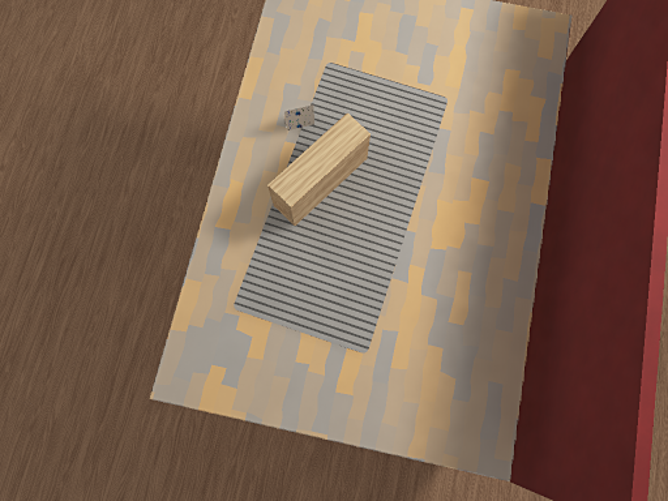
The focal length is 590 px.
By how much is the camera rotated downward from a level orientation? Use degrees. 75
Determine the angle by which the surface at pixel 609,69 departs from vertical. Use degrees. 0
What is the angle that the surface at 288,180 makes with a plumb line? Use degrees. 90
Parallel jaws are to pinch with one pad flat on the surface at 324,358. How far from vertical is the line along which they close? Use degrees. 0
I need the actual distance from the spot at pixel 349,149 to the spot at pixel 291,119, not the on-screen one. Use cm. 16.6
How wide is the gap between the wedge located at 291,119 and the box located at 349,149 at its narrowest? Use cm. 7.1
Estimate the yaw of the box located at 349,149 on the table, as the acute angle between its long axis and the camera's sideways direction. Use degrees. 45
